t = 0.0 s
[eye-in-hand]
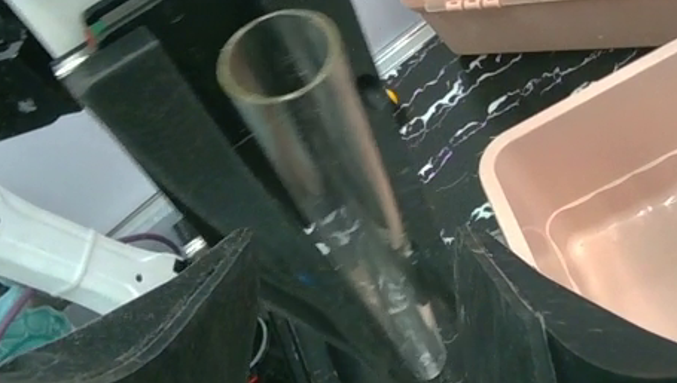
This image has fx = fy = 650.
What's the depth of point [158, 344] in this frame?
about 3 in
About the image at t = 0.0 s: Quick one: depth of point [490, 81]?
about 27 in
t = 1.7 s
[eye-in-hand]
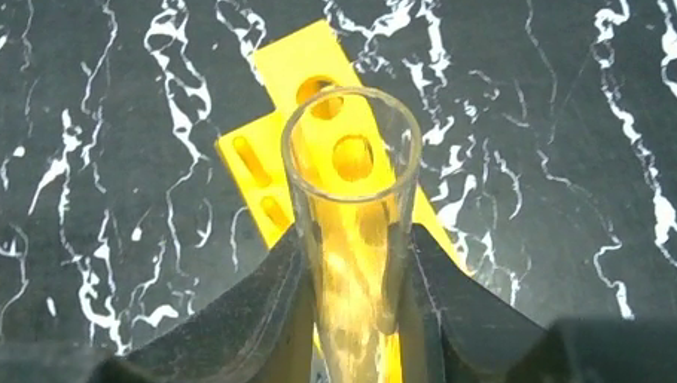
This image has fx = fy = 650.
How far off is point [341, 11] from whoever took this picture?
about 16 in
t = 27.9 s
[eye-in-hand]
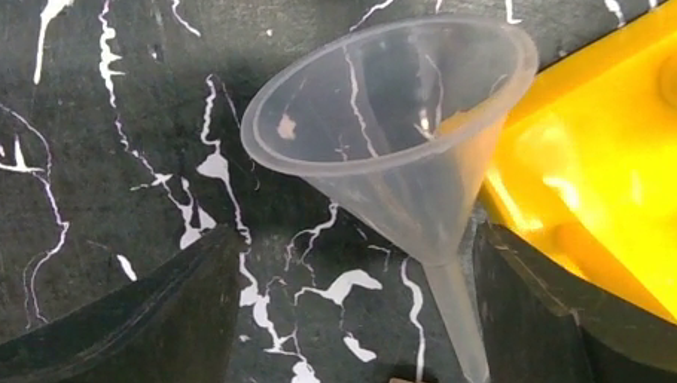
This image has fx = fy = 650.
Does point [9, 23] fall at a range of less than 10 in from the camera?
yes
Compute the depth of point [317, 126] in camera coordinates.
about 6 in
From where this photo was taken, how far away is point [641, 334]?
about 3 in
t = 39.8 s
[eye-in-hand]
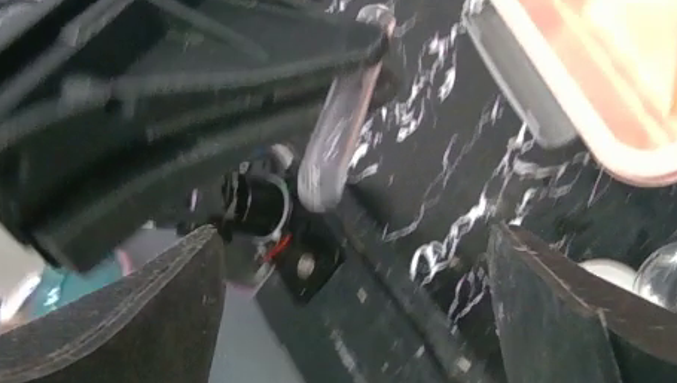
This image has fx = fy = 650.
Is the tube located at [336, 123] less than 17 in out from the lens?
yes
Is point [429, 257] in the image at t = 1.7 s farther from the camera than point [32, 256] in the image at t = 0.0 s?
no
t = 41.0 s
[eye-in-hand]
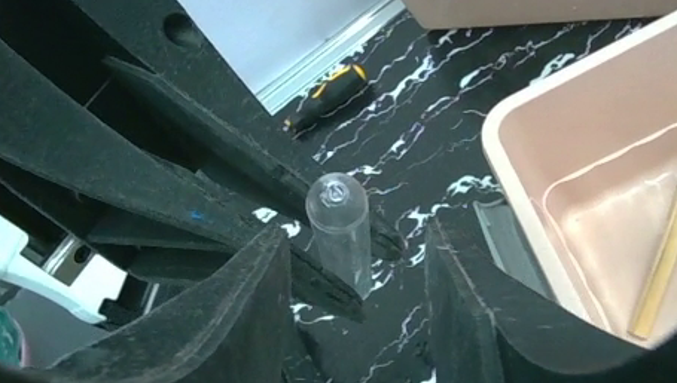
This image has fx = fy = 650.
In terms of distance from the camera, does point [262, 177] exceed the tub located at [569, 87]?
no
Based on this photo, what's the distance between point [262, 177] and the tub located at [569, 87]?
about 13 in
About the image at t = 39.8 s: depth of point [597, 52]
about 17 in
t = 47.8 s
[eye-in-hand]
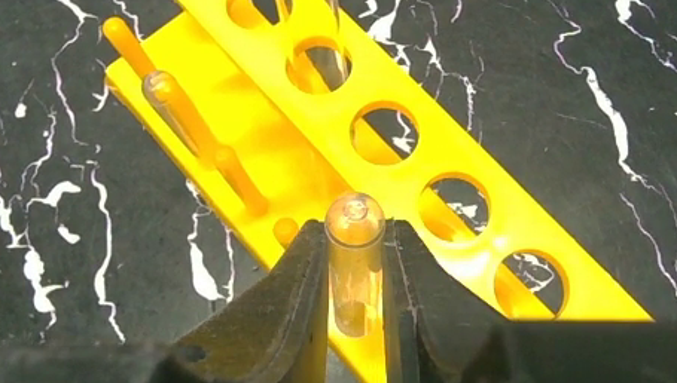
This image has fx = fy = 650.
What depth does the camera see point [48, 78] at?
about 12 in
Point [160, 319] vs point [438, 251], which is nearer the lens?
point [438, 251]
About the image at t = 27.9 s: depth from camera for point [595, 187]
about 6 in
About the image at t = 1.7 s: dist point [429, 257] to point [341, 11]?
about 12 in
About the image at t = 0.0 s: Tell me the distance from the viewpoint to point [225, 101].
about 7 in
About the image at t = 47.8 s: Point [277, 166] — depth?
about 11 in
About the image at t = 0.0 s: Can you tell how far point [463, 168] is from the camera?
about 26 in
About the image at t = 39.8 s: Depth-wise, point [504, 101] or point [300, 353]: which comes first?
point [504, 101]
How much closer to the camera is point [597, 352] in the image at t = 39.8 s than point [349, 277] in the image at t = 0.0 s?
3 in
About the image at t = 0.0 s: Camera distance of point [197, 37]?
about 6 in
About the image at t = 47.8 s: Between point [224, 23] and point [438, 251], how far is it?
about 4 in
